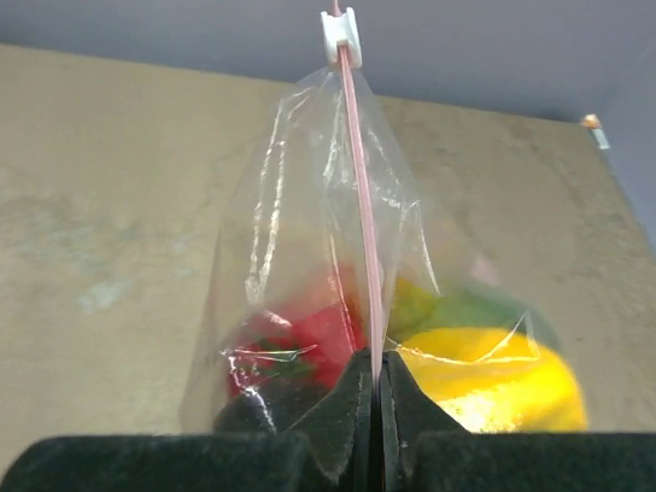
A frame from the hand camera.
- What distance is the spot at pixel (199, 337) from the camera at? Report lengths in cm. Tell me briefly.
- Roughly 36.2 centimetres from the viewpoint.
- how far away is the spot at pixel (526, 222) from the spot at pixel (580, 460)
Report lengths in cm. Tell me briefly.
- About 52.8 centimetres apart.
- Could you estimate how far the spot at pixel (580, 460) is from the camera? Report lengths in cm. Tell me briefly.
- Roughly 3.1 centimetres from the viewpoint.
